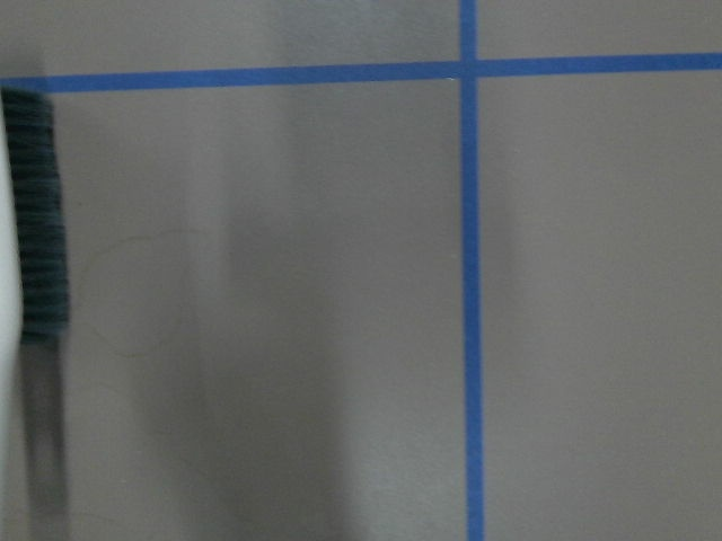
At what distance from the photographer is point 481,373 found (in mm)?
303

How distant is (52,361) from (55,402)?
2.5 centimetres

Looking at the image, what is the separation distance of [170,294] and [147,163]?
7.8cm

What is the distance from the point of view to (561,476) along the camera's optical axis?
30.4 centimetres

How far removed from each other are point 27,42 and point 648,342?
1.319 feet

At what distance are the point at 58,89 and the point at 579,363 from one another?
1.126 feet

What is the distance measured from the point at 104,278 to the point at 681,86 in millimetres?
354

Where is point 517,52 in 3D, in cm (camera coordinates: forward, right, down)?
(30.1, 8.9, -12.5)

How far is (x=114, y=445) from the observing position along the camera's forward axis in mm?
306

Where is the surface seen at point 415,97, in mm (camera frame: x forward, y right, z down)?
(302, 31, -99)

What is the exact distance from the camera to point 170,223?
30.4cm

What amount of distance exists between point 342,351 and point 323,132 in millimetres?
128

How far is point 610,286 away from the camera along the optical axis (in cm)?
30.2

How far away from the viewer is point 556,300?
11.92 inches

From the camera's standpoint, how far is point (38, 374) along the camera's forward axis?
306 millimetres

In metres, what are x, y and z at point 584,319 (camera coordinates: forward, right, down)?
(0.303, 0.129, 0.029)

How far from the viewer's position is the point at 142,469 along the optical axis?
30.6cm

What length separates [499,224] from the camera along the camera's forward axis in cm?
30.3
